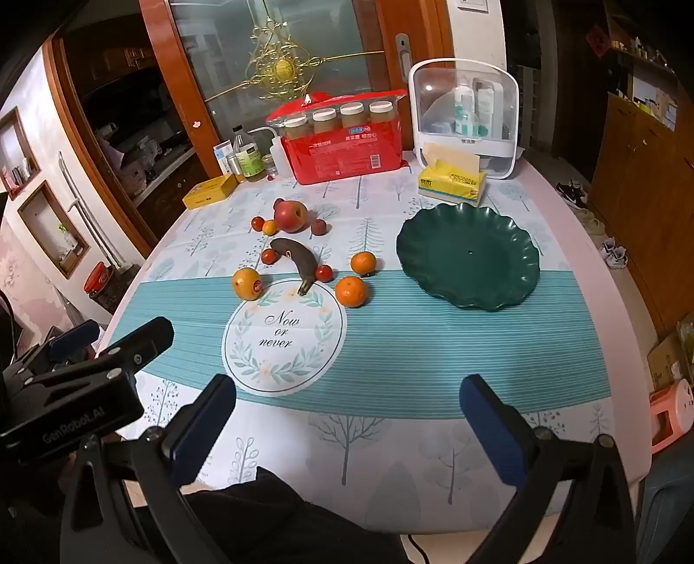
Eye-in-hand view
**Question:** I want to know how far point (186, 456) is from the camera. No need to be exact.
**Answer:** I'd estimate 0.06 m.

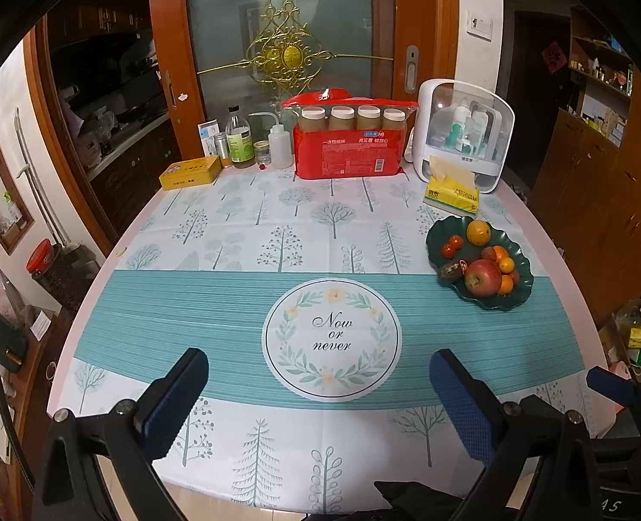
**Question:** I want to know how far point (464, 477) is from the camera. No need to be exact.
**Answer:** I'd estimate 0.21 m.

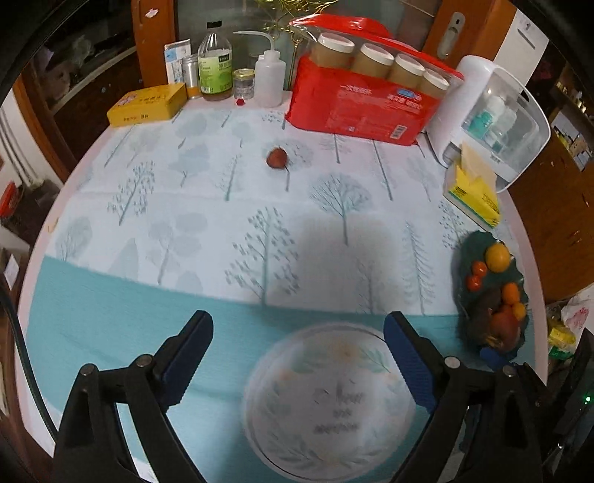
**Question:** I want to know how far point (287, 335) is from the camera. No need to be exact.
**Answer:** I'd estimate 0.24 m.

